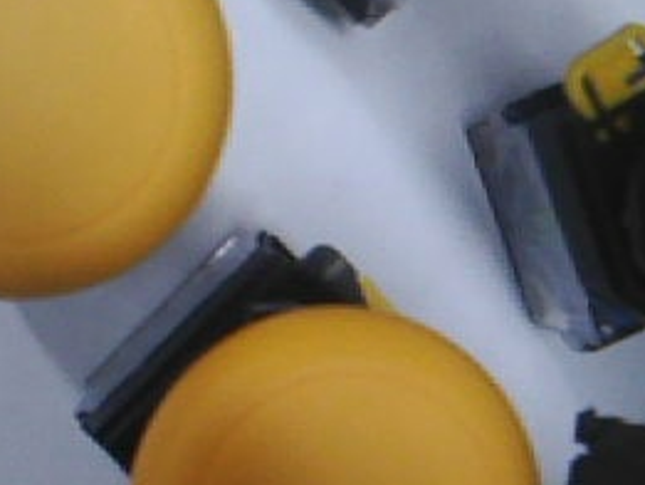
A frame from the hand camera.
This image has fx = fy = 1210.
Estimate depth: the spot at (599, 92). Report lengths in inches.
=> 6.1 inches.
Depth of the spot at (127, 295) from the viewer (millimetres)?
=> 179 millimetres.
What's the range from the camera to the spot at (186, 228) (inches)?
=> 7.1 inches.
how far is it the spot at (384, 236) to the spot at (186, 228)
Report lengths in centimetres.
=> 3.1 centimetres.
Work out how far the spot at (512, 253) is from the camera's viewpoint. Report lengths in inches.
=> 7.4 inches.
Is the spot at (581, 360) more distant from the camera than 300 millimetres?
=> No.
